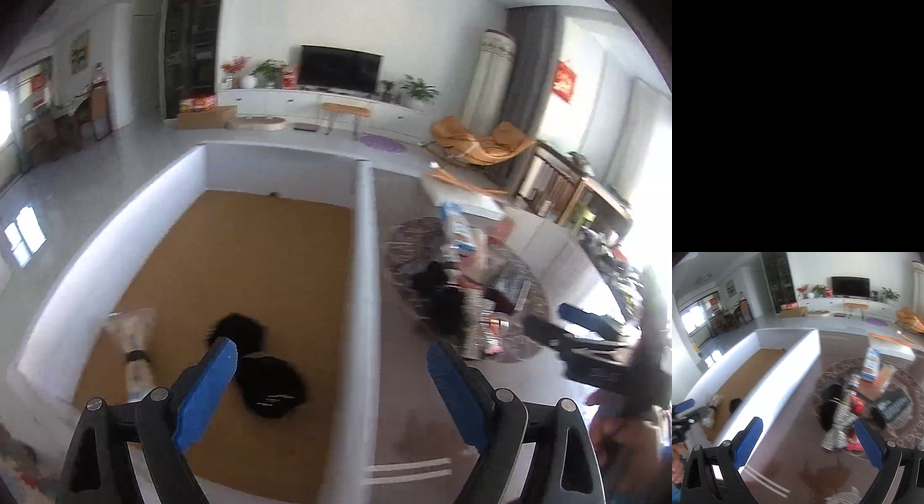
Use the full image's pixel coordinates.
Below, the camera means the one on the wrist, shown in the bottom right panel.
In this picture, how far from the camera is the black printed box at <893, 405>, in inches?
7.3 in
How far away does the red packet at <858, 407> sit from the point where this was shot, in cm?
21.5 cm
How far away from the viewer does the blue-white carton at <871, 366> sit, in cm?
27.7 cm
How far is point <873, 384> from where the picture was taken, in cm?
26.4 cm
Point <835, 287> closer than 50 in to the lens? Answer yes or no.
no
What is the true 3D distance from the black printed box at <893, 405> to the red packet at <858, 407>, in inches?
3.2 in
